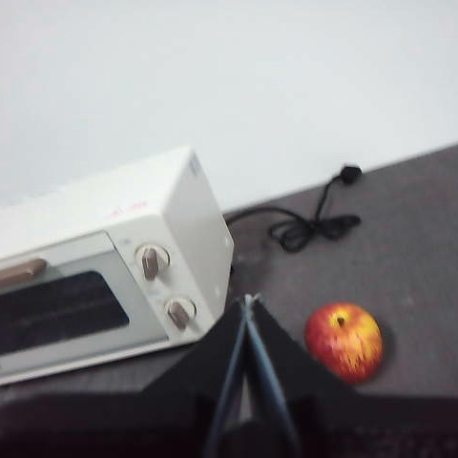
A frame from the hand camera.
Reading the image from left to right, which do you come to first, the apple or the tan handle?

the tan handle

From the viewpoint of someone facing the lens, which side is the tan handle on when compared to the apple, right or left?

right

